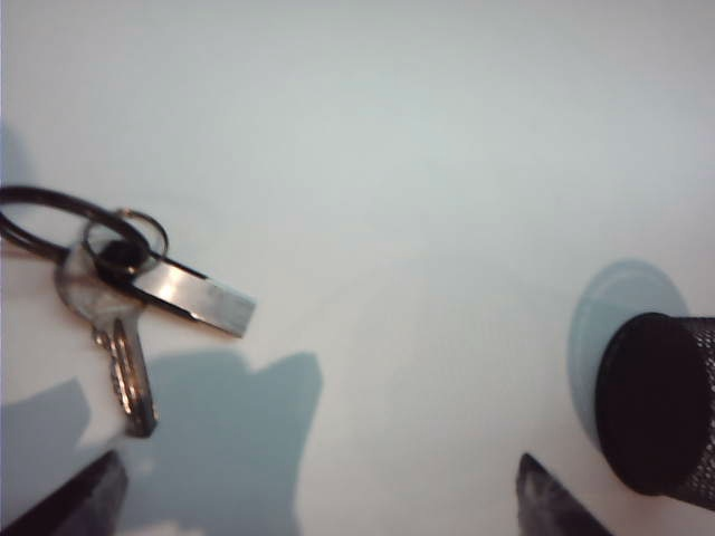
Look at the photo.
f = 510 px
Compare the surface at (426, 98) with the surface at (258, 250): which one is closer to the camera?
The surface at (258, 250).
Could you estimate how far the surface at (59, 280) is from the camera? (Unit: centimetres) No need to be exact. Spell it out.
Thirteen centimetres.
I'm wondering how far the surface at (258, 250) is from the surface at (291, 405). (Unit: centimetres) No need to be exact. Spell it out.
Five centimetres.
